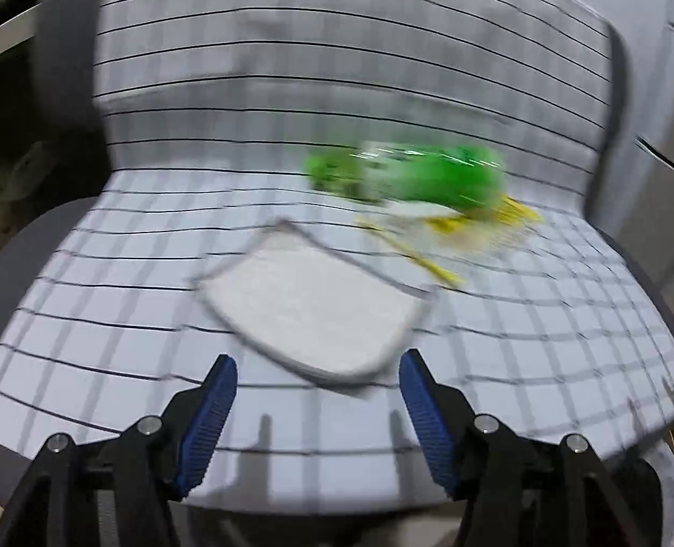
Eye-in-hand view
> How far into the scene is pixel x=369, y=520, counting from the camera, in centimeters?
In camera coordinates, pixel x=369, y=520 has a depth of 12.8 cm.
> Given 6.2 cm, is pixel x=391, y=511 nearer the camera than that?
no
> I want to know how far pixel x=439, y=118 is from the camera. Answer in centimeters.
The camera sees pixel x=439, y=118 at a depth of 34.9 cm.
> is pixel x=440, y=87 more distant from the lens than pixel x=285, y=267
yes
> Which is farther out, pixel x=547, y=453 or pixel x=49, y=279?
Given pixel x=547, y=453 and pixel x=49, y=279, the farther one from the lens is pixel x=49, y=279.
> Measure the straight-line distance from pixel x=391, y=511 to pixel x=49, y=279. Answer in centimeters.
The Euclidean distance from pixel x=391, y=511 to pixel x=49, y=279 measures 31.6 cm.
